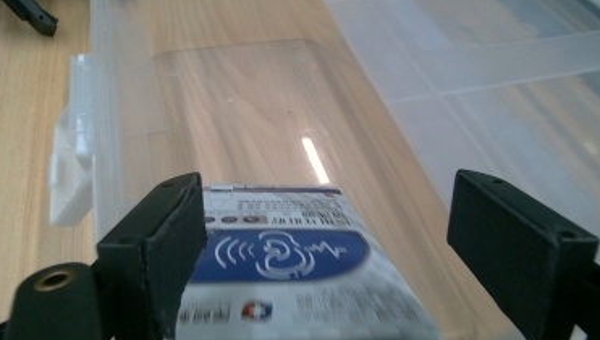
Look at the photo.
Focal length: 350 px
Could you check if pixel [235, 67] is closer to the camera than 50 centimeters? Return a boolean.
true
Determine the distance from pixel [84, 25] to pixel [408, 75]. Answer in centimeters.
Close to 31.1 centimeters.
Measured from the camera, is pixel [576, 10] farther than pixel [84, 25]? Return a boolean.
true
What's the distance from my viewpoint to pixel [214, 51], in centimeters?
Depth: 32.6 centimeters.
Which is the more distant of pixel [408, 75] and pixel [257, 165]?
Farther: pixel [408, 75]
How much distance separates the camera from pixel [437, 243], in centimeters?
I'd estimate 24.4 centimeters.
